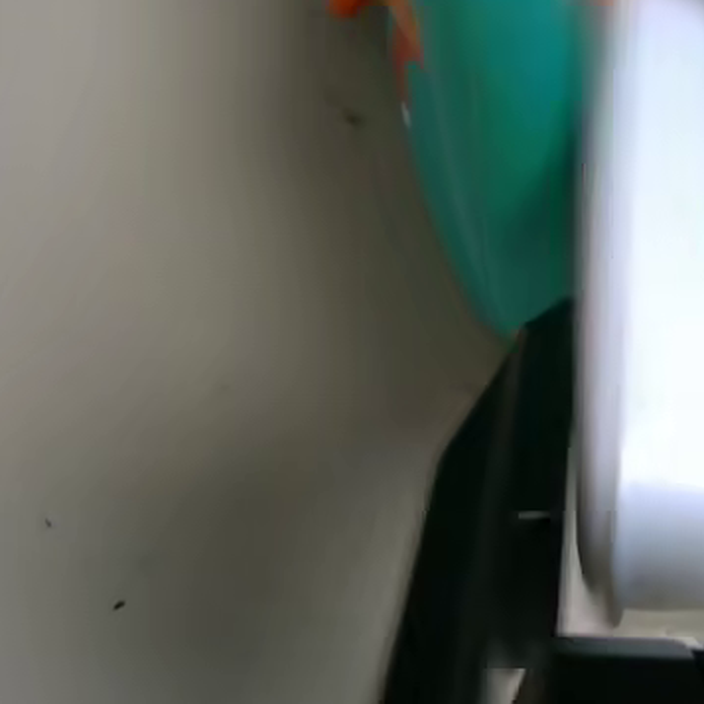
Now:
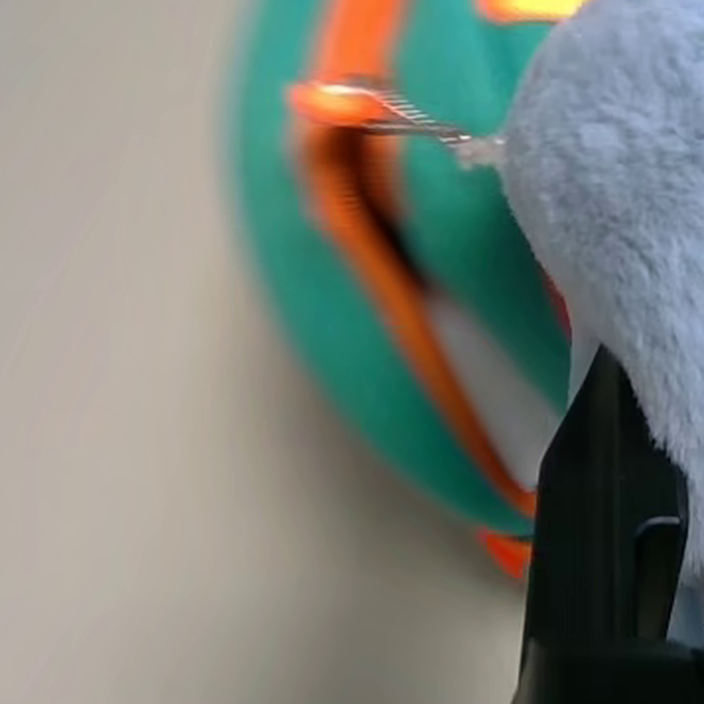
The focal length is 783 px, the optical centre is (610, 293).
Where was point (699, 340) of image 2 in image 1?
moved
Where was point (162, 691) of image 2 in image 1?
[25, 524]
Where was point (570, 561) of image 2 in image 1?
on the gripper
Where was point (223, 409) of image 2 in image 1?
[76, 142]
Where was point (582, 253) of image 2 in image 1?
moved
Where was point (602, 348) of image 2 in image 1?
on the gripper
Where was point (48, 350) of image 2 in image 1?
out of view
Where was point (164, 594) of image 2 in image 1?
[11, 398]
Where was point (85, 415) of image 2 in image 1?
out of view
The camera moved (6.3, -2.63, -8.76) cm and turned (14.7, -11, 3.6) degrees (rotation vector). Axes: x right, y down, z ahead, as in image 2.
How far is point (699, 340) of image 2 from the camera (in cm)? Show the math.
In image 1: it moved, so can't triangulate
Depth by eye ≈ 9.5 cm
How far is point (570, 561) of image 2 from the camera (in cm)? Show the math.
In image 1: it moves with the camera, so can't triangulate
Depth by eye ≈ 8.0 cm
